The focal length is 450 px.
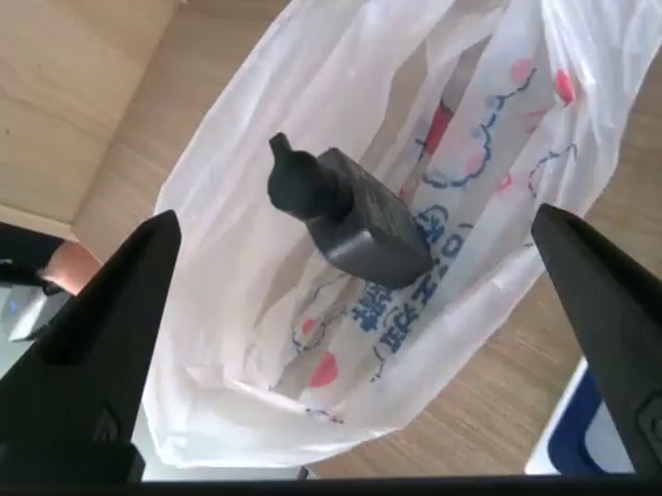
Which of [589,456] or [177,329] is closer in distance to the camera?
[589,456]

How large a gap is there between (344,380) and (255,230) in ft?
0.409

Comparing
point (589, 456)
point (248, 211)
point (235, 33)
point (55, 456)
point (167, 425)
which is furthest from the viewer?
point (235, 33)

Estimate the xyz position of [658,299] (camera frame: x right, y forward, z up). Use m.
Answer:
(0.060, 0.083, -0.010)

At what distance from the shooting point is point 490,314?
0.796ft

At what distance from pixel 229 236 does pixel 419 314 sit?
14.1 centimetres

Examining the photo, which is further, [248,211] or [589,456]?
[248,211]

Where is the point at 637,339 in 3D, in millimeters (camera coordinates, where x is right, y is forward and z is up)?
(55, 81, -16)

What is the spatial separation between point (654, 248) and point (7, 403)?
0.974ft

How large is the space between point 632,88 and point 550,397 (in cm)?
17.4

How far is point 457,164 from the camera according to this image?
0.320 m

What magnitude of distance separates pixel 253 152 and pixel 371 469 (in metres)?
0.221

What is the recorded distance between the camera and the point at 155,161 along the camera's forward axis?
52.2 centimetres

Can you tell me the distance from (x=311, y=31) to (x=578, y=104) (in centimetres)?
16.5

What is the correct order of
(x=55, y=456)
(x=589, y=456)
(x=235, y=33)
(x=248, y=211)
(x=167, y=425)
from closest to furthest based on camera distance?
1. (x=55, y=456)
2. (x=589, y=456)
3. (x=167, y=425)
4. (x=248, y=211)
5. (x=235, y=33)

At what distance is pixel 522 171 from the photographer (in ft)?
0.968

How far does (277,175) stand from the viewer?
0.720 feet

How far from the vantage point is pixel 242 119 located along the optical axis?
0.255 metres

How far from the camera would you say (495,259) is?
0.286m

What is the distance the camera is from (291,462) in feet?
0.809

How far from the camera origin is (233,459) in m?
0.248

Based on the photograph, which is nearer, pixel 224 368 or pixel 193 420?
pixel 193 420

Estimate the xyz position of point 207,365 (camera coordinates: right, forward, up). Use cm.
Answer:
(-8.7, 31.2, -8.3)
